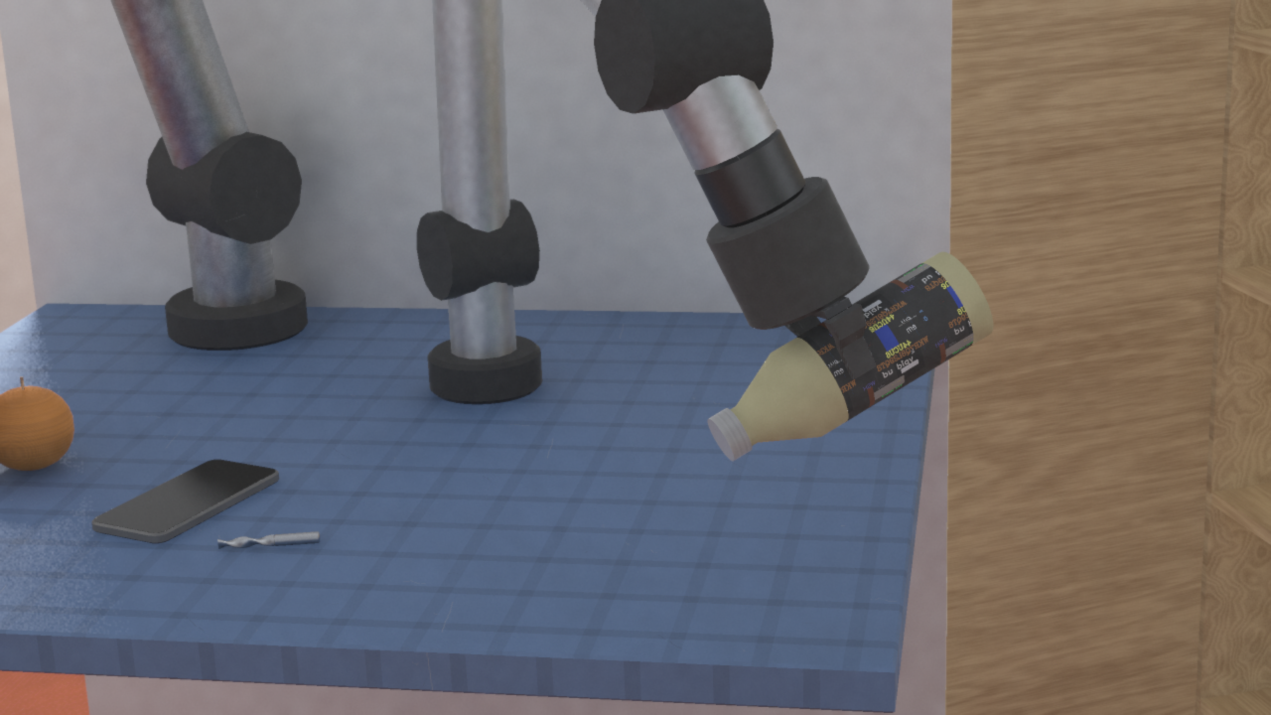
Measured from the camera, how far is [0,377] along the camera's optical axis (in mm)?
1852

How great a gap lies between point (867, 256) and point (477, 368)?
0.42 meters

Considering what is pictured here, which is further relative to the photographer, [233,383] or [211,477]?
[233,383]

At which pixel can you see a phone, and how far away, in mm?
(185, 500), 1520 mm

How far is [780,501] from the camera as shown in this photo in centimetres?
149.6

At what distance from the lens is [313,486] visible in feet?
5.13

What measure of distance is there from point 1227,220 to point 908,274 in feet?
3.05

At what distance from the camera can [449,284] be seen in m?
1.70

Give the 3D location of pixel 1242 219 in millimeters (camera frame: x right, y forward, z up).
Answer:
(618, 2095, 140)

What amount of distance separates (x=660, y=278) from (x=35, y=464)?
632 mm

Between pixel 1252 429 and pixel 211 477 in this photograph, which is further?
pixel 1252 429

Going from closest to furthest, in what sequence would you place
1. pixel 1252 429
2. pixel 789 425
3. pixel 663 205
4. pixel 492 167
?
pixel 789 425 → pixel 492 167 → pixel 663 205 → pixel 1252 429

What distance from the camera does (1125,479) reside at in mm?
2144

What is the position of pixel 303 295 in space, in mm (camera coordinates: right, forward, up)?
(-316, 1957, 59)

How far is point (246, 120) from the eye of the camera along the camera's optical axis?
1988 millimetres

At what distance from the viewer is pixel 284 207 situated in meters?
1.91

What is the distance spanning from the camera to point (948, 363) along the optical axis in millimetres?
1952

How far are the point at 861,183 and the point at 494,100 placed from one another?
40.0 cm
